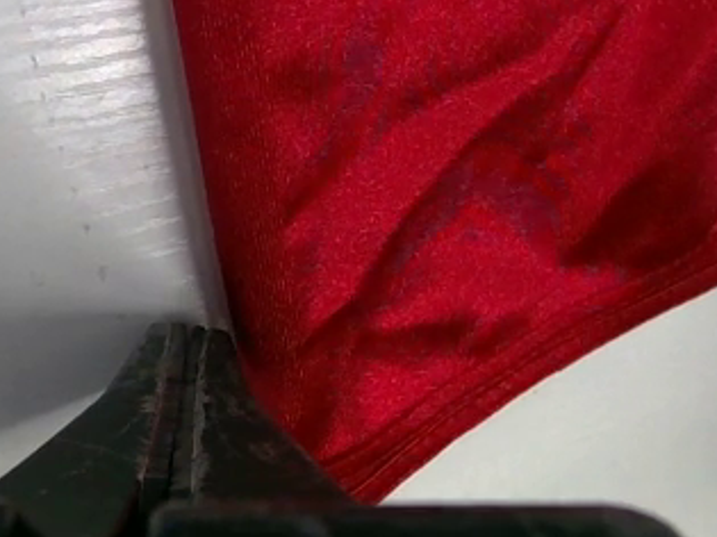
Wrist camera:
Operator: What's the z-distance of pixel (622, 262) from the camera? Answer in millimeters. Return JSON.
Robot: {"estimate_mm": 199}
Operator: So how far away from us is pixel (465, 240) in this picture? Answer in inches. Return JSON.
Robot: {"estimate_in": 6.6}
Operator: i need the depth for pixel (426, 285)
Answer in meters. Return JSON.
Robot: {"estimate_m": 0.167}
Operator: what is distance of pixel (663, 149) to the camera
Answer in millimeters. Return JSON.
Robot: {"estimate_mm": 188}
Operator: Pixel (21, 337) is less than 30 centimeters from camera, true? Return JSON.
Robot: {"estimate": true}
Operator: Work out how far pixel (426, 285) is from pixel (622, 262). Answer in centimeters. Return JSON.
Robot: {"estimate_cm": 5.4}
